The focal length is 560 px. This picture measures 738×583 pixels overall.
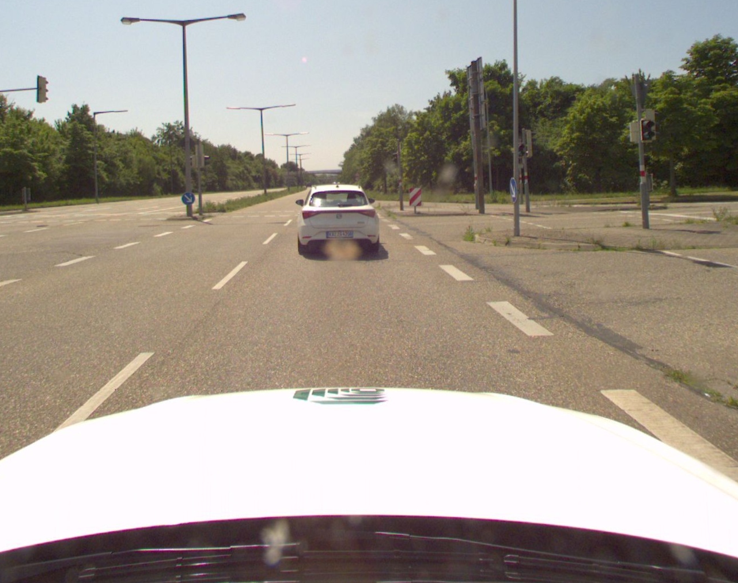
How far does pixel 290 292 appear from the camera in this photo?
25.3ft

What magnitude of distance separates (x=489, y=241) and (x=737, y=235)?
18.5 feet

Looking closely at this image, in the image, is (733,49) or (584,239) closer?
(584,239)

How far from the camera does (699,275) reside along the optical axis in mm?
8498

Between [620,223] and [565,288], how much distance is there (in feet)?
36.1

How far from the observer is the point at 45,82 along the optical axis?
2292cm

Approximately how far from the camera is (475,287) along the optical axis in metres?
7.88

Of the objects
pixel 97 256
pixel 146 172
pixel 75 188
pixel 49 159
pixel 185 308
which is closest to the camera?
pixel 185 308

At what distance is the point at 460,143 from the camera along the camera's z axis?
47.2 m

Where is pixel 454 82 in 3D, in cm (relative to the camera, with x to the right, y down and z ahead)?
(757, -1834, 4809)

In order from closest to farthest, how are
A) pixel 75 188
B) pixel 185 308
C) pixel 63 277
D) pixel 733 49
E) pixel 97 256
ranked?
1. pixel 185 308
2. pixel 63 277
3. pixel 97 256
4. pixel 733 49
5. pixel 75 188

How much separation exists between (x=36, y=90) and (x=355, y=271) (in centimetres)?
2133

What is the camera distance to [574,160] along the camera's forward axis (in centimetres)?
4310

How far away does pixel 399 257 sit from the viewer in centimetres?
1099

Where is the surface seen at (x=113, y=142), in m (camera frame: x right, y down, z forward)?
(-36.10, -20.41, 74.02)

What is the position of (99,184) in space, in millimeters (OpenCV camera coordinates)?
(-30500, -11649, 60135)

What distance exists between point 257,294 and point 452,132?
137 feet

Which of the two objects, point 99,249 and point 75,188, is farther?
point 75,188

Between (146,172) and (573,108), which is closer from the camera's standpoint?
(573,108)

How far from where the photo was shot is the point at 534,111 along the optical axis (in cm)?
5159

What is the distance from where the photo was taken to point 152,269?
9.83 metres

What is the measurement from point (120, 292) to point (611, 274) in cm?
721

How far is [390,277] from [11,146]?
160ft
